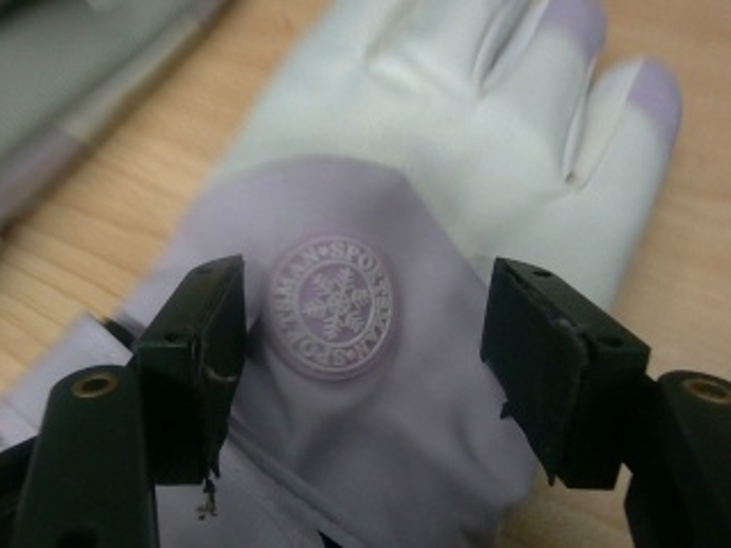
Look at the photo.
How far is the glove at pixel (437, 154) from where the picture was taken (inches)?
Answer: That's 6.0 in.
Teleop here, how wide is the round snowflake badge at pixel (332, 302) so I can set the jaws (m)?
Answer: Maybe 0.029 m.
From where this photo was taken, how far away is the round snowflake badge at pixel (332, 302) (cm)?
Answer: 11.9 cm or so.
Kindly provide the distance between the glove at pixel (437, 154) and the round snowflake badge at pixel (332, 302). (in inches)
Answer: I get 2.5 in.
